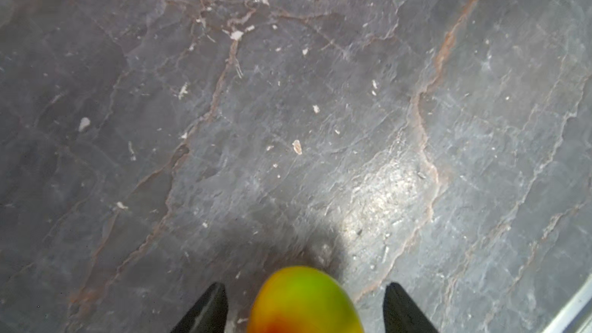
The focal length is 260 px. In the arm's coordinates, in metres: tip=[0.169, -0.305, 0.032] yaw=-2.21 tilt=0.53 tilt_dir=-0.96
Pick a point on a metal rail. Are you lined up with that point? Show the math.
Metal rail: at (585, 328)
Spot straight below the gripper: (289, 275)
Error right in the picture ≈ 0.172 m
Error up in the picture ≈ -0.042 m
Picture right, in the arm's axes = (cos(yaw), sin(yaw)) = (cos(-2.21), sin(-2.21)) = (-0.597, -0.803)
Picture up, in the arm's axes = (-sin(yaw), cos(yaw)) = (0.803, -0.597)
Move = error right × picture right + error up × picture up = 0.172 × (-0.597, -0.803) + (-0.042) × (0.803, -0.597) = (-0.136, -0.113) m
Target = tip + move = (0.169, -0.305) + (-0.136, -0.113) = (0.033, -0.418) m
Distance to move = √((-0.136)² + (-0.113)²) = 0.177 m
Lined up (within 0.02 m)? 0.177 ≥ 0.02, so no
